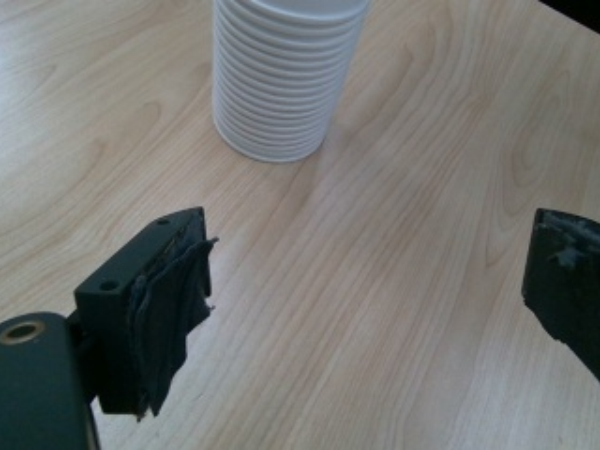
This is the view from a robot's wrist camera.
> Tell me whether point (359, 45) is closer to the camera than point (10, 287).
no
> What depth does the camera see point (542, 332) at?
21.8 centimetres
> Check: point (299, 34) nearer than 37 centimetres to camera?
yes
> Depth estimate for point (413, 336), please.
20.5 centimetres
